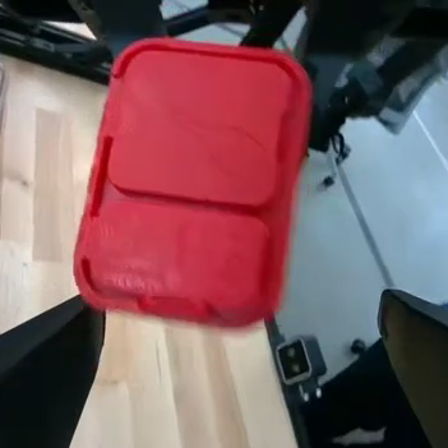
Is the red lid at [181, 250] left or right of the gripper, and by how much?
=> About 1.6 centimetres left, I think.
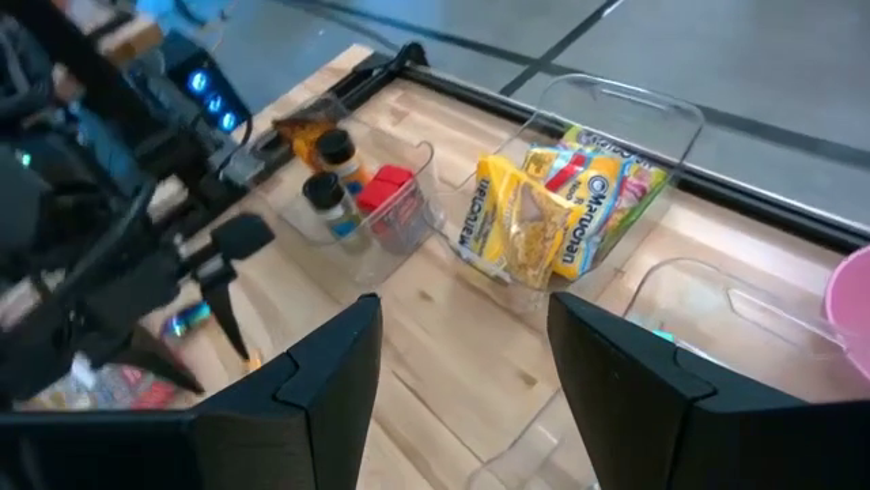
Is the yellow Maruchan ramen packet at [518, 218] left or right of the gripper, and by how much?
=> About 6.7 centimetres right, I think.
